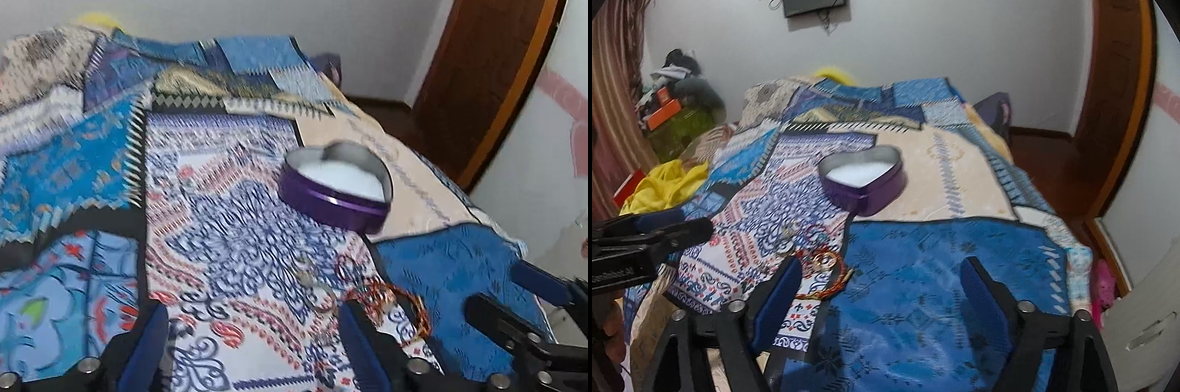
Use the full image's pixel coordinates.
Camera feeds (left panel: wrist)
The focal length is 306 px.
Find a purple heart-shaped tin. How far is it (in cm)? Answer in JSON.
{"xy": [336, 191], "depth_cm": 22.3}
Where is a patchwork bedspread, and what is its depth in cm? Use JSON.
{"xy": [64, 186], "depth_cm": 21.0}
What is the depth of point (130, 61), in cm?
47.8
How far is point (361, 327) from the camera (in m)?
0.096
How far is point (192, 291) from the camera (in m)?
0.165
